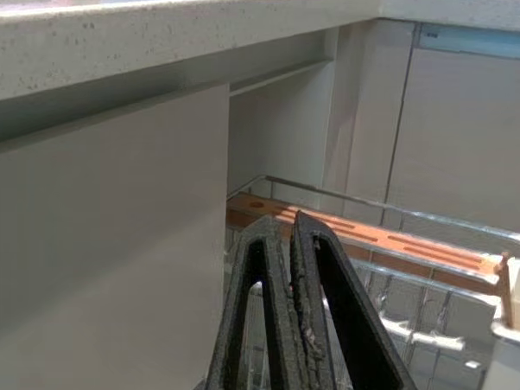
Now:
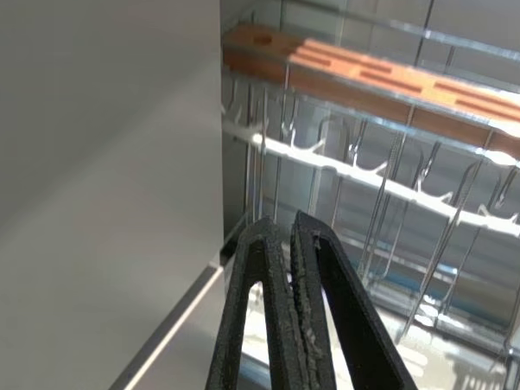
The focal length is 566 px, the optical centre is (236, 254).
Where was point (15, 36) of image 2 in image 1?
[98, 162]
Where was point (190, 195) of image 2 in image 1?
[196, 306]
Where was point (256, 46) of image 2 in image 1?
[252, 208]
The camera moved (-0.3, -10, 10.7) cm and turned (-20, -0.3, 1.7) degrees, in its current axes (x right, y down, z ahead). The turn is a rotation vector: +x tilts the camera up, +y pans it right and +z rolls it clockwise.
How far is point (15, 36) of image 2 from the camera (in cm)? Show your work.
In image 1: (98, 162)
Lens distortion: small
Corrected for the turn = (98, 162) rotated by (20, 0.3, -1.7) degrees = (77, -57)
Shift in y = -57 - 36 = -93 px
Pixels from centre = -57 - 254 = -311 px
Depth = (focal length × move down - pixels from centre × move ahead) / shift = (566 × (-10) - (-311) × 10.7) / (-93) = (-5660 - (-3327.7)) / (-93) = -2332.3 / (-93) = 25.1 cm
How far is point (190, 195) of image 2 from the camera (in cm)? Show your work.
In image 1: (196, 306)
Lens distortion: small
Corrected for the turn = (196, 306) rotated by (20, 0.3, -1.7) degrees = (196, 106)
Shift in y = 106 - 195 = -89 px
Pixels from centre = 106 - 254 = -148 px
Depth = (focal length × move down - pixels from centre × move ahead) / shift = (566 × (-10) - (-148) × 10.7) / (-89) = (-5660 - (-1583.6)) / (-89) = -4076.4 / (-89) = 45.8 cm
